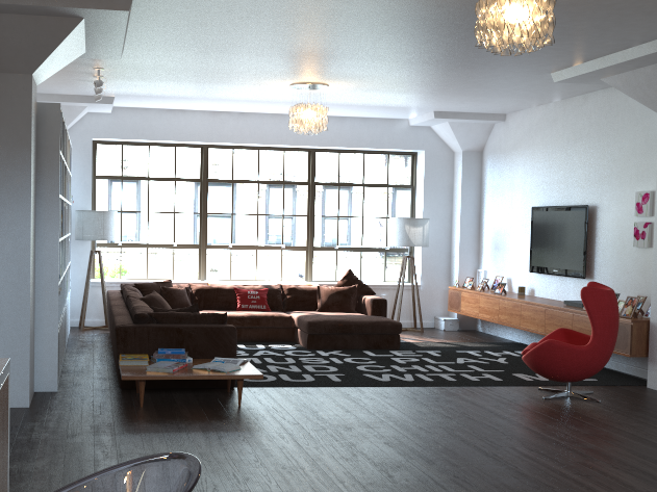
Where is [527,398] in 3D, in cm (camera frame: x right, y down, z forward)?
(170, 132, 806)

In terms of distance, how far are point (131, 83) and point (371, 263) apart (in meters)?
4.92

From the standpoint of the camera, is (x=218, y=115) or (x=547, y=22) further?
(x=218, y=115)

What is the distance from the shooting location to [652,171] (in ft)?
31.0

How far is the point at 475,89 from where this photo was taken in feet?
34.4

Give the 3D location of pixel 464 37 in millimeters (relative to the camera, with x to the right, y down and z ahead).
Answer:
(1094, -1682, 7643)

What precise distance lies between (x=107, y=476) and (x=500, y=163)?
11419mm

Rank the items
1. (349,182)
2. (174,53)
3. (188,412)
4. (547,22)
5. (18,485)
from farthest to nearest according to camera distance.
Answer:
(349,182) → (174,53) → (188,412) → (547,22) → (18,485)

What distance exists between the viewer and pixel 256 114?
1284cm

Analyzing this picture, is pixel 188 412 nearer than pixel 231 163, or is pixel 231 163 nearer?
pixel 188 412

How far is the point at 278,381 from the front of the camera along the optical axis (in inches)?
333

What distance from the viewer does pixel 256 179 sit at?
43.5 feet

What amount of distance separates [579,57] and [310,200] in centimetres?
557

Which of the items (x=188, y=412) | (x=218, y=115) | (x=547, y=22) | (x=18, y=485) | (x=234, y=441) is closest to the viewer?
(x=18, y=485)

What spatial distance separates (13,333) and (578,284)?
21.4 feet

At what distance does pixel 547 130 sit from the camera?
11.5 meters

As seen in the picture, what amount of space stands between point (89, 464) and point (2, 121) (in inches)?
113

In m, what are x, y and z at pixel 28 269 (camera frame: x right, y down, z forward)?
(-2.28, 0.18, 6.87)

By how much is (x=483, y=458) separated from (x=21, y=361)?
3.50 m

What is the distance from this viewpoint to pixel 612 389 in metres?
8.70

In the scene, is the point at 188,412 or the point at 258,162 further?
the point at 258,162

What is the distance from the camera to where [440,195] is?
13.5 meters

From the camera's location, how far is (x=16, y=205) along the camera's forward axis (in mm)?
6842
